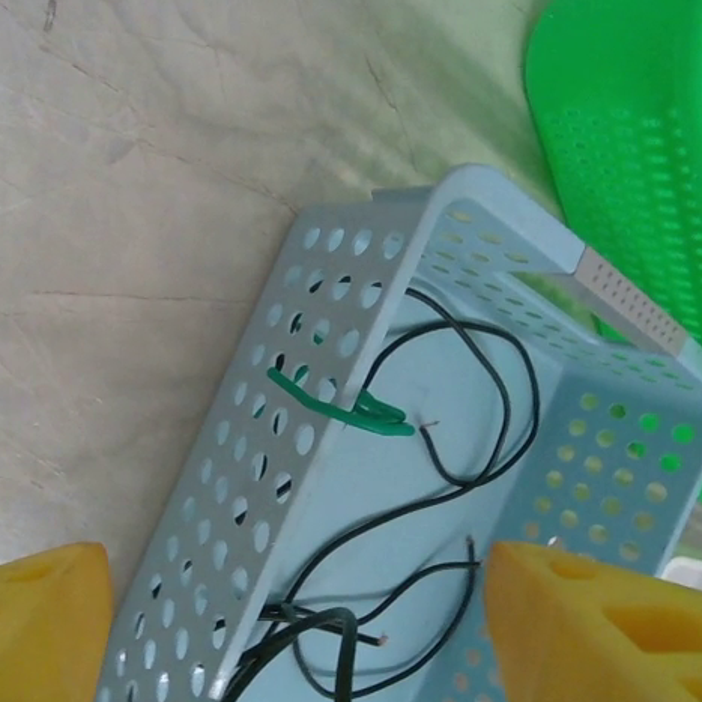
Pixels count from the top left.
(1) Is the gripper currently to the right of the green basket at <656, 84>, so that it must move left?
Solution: no
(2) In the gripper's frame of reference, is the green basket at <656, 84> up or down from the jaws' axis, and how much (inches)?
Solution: up 2.6 inches
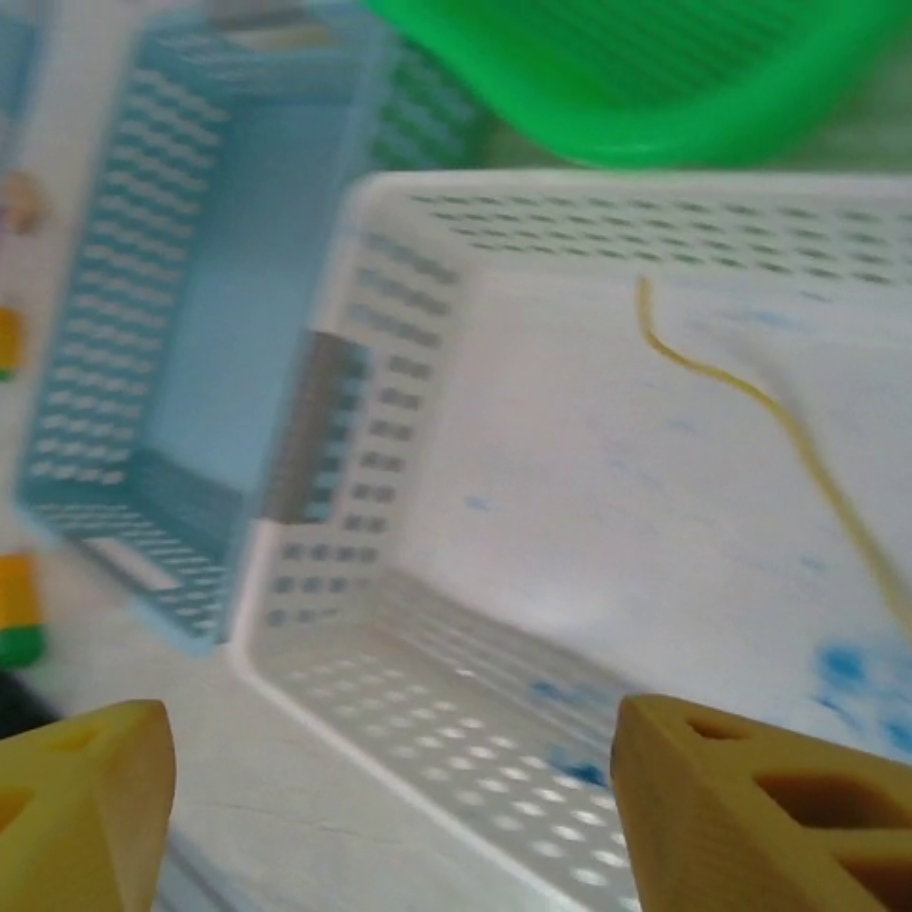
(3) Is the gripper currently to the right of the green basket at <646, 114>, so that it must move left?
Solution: no
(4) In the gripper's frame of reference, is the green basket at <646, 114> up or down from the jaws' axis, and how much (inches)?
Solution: up 2.6 inches
